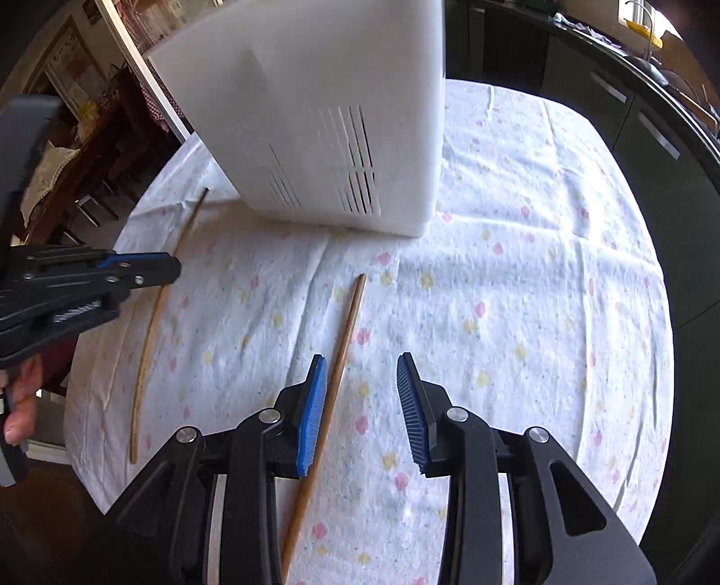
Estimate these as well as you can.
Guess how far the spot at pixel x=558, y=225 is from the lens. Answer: Somewhere near 16.1cm.
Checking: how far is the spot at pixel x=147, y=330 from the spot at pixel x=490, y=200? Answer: Roughly 29.4cm.
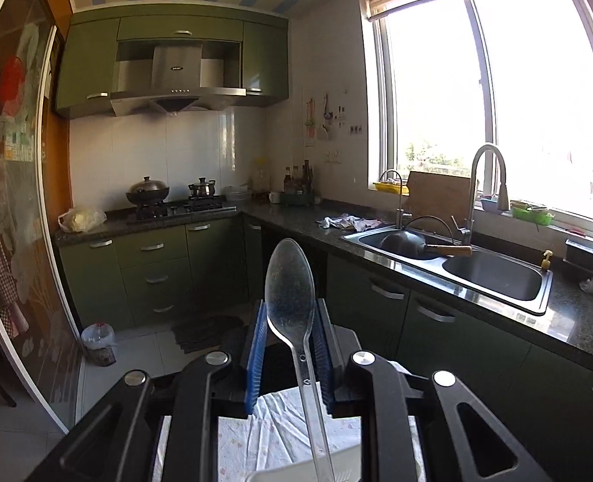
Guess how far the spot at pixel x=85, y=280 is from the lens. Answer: Somewhere near 127.5cm.
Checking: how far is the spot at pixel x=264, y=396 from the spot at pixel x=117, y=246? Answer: Roughly 142.0cm.
